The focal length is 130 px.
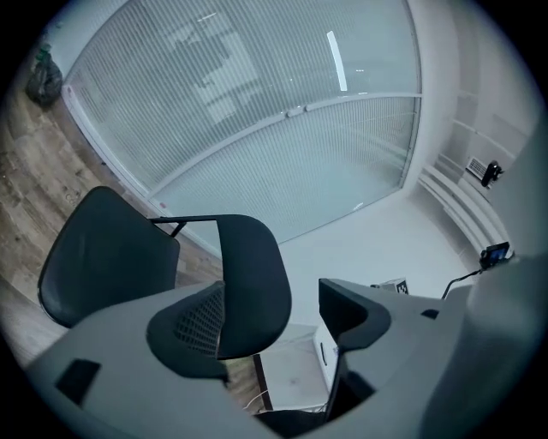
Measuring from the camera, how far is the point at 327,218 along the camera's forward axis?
1310 mm

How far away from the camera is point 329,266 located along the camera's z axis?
1198 millimetres

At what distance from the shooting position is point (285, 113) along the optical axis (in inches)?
22.44

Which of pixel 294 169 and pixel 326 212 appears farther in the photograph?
pixel 326 212

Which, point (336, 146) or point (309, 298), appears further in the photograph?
point (309, 298)

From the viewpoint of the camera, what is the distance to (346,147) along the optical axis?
2.548ft

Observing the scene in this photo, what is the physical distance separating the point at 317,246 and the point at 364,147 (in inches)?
39.93

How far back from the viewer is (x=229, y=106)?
502mm

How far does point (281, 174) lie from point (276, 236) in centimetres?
66.7

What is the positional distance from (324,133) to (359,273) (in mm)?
1240

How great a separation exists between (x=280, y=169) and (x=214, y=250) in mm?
1012

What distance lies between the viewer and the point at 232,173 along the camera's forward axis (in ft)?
2.489

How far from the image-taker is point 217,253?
126.9cm

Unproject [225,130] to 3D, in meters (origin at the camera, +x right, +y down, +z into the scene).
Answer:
(-0.258, -0.472, 0.580)

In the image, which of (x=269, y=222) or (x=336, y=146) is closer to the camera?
(x=336, y=146)

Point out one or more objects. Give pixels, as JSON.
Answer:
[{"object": "seat", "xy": [104, 254]}]

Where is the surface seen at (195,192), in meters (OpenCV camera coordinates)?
(-0.526, -0.184, 0.777)

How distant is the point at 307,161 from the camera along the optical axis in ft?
2.669
